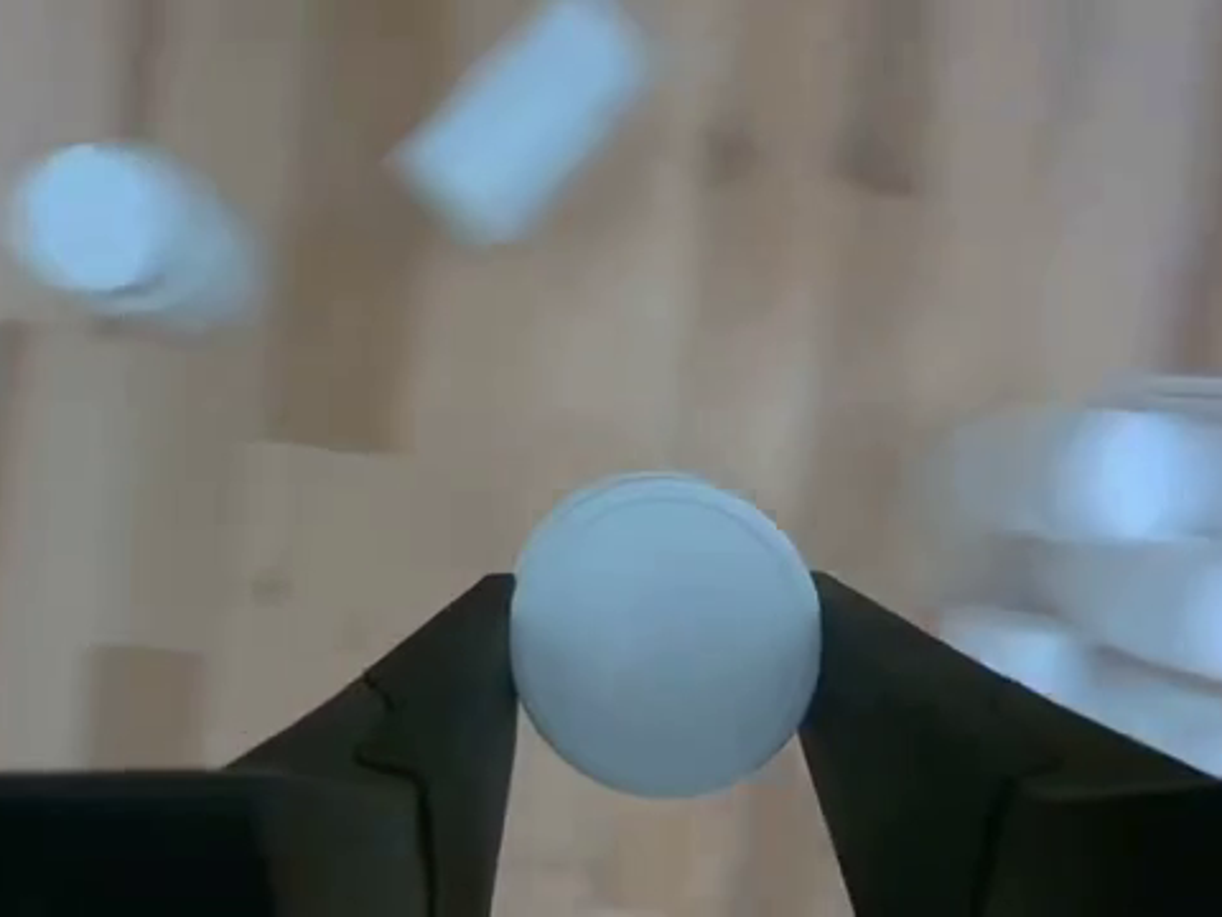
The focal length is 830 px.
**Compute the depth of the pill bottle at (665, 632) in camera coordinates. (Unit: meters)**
0.091 m

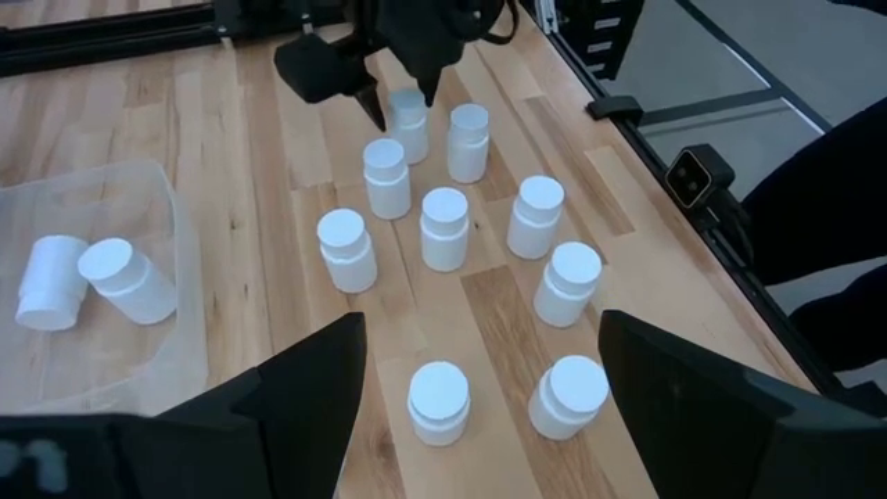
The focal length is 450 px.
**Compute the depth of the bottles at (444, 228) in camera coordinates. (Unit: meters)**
0.349 m

